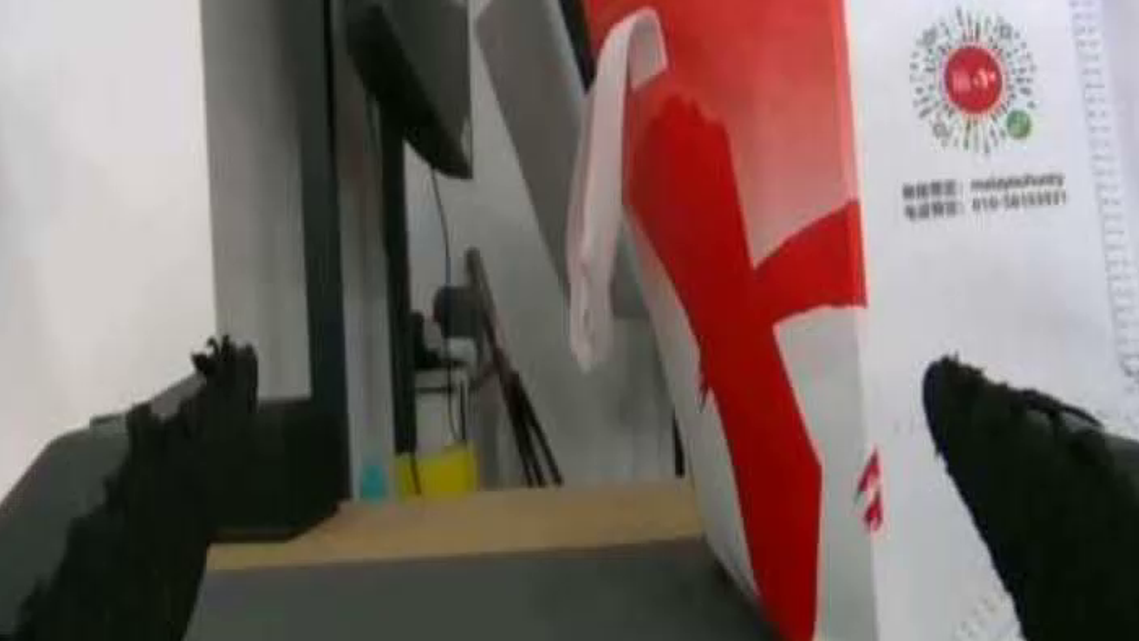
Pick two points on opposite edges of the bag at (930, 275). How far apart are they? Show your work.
True size ≈ 23.3 cm
Edges: (574, 342), (1132, 238)
Apparent size = √((1132 − 574)² + (342 − 238)²) = 568 px
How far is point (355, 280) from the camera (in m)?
1.22
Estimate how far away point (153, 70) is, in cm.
88.4
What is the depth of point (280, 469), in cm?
69.9
